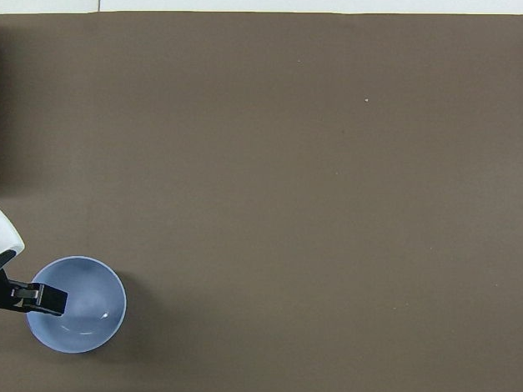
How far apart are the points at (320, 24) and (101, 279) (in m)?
0.515
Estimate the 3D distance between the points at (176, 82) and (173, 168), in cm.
13.6
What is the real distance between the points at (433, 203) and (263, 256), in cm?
27.1
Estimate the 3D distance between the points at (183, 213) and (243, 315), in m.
0.183
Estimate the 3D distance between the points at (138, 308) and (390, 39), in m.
0.564
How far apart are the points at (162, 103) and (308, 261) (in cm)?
33.6
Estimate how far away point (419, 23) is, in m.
0.895
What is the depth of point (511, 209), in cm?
86.7
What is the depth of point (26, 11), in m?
0.908
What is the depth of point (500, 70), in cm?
88.9
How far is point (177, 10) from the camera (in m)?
0.897
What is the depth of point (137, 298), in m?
0.849
